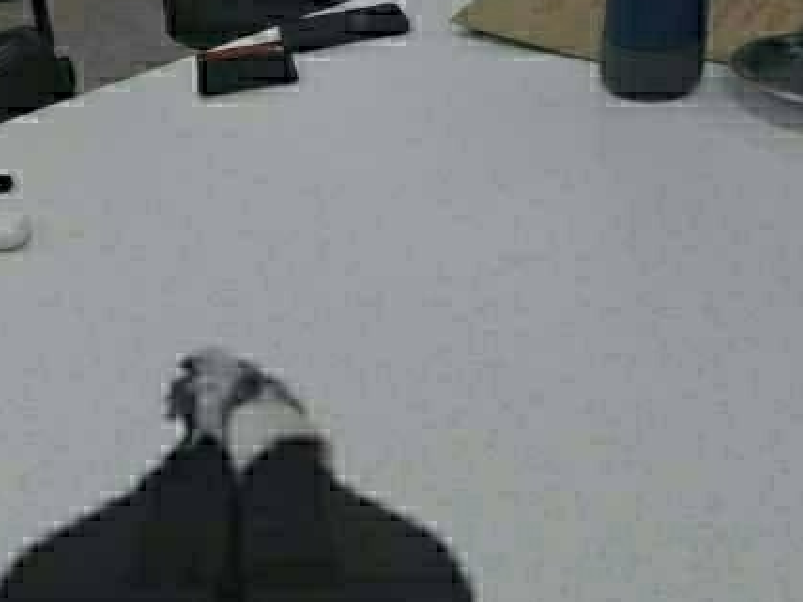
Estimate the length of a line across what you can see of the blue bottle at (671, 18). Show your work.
Actual size ≈ 8.2 cm
Edges: (607, 13), (708, 21)
Size in the image = √((708 − 607)² + (21 − 13)²) = 101 px
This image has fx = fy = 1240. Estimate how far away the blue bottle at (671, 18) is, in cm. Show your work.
Depth = focal length × actual size / size in the image = 1240 × 8.2 / 101 = 100.7 cm
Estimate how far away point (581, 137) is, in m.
1.017
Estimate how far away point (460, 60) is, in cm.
115.5
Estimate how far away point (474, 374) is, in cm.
78.7
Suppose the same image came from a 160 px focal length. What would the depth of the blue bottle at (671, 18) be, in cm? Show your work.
Depth = focal length × actual size / size in the image = 160 × 8.2 / 101 = 13.0 cm
